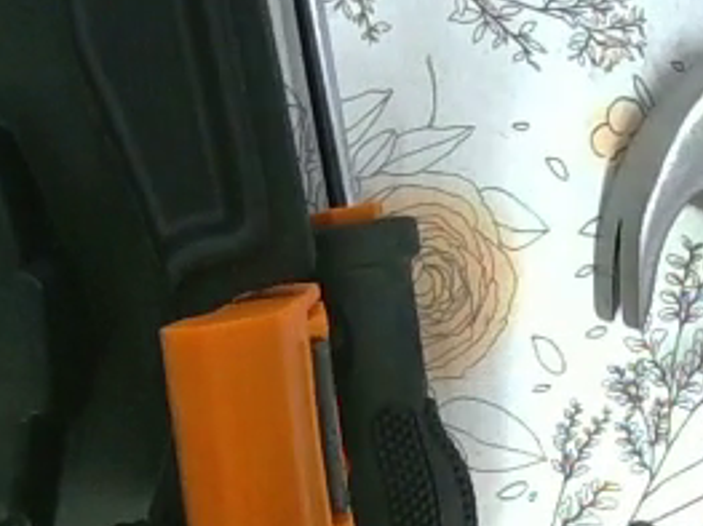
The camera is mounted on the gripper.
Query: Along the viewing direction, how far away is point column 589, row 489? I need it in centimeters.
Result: Depth: 21.3 centimeters.
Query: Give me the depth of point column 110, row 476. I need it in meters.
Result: Somewhere near 0.159 meters.
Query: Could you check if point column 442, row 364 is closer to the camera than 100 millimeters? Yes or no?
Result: No.
